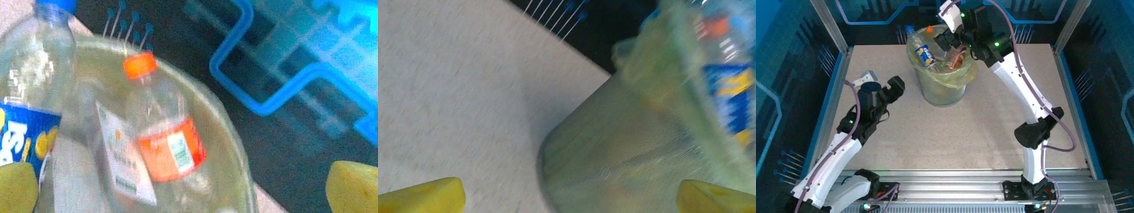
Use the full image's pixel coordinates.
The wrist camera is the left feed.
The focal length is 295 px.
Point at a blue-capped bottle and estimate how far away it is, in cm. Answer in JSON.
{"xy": [13, 109], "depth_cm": 19.4}
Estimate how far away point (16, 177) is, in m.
0.08
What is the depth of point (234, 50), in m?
0.47
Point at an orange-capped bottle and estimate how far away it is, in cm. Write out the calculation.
Location: (164, 132)
Edges: (133, 56), (184, 176)
Span in the image = √((184 − 133)² + (176 − 56)²) = 130 px
Actual span ≈ 11.5 cm
Depth = focal length × actual span / span in the image = 295 × 11.5 / 130 = 26.1 cm
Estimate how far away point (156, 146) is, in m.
0.26
